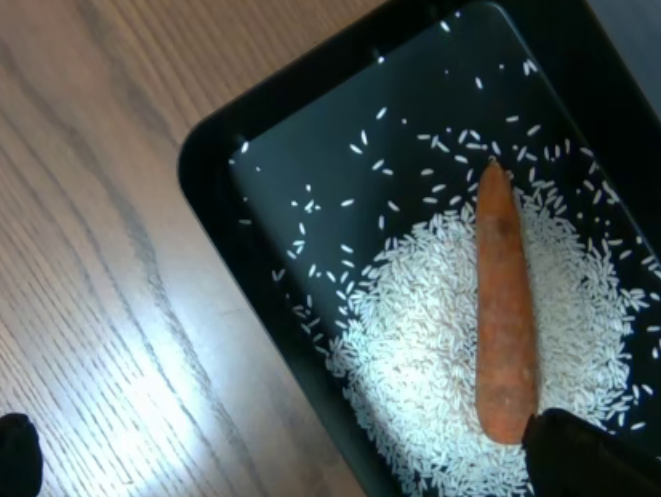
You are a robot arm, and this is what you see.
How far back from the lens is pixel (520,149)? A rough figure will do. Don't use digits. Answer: ten inches
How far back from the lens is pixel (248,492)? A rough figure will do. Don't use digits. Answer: eleven inches
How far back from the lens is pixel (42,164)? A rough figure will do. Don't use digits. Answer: ten inches
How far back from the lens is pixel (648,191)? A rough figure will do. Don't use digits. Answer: ten inches
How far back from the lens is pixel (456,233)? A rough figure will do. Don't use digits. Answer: ten inches
